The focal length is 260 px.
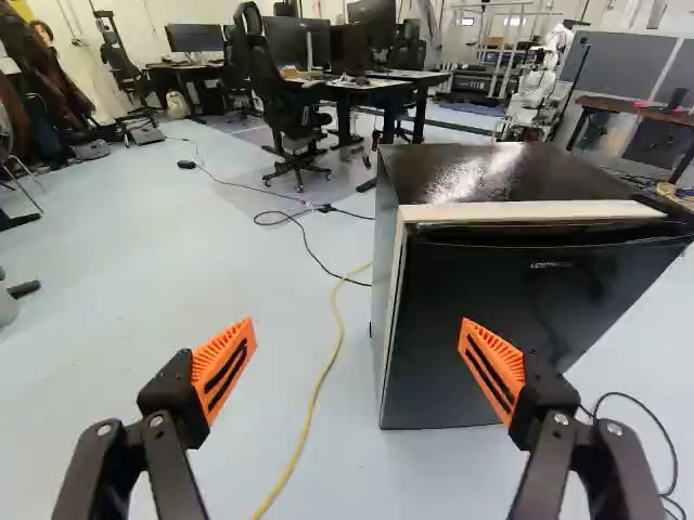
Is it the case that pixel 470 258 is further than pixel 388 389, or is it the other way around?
pixel 388 389

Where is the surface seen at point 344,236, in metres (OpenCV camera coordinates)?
(-0.091, -0.236, 1.807)

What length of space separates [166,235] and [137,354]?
3.345ft

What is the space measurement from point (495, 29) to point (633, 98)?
4.027m

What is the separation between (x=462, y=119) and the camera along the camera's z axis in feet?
14.124

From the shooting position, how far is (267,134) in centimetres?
380.1

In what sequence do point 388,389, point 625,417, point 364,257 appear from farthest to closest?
point 364,257 > point 625,417 > point 388,389

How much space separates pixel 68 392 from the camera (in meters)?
0.961

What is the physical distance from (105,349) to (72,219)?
1656 mm

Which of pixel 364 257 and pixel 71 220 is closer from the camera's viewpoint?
pixel 364 257

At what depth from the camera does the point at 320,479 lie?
774 mm

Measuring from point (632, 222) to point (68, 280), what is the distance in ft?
7.753

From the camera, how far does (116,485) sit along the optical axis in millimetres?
95

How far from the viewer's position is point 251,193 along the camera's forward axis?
7.682ft

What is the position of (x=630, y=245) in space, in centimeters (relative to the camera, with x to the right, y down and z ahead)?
(41.9, -3.9, 38.7)

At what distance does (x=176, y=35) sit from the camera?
340.5 centimetres

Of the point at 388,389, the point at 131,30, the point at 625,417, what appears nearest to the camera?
the point at 388,389

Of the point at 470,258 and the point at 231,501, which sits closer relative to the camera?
the point at 470,258

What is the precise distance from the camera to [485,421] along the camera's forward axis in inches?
33.91

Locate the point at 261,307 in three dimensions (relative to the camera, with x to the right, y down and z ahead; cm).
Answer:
(-48.0, 18.5, 130.4)

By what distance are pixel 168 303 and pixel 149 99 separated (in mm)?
5724

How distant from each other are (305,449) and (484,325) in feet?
2.328

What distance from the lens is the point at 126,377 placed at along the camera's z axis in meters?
1.016
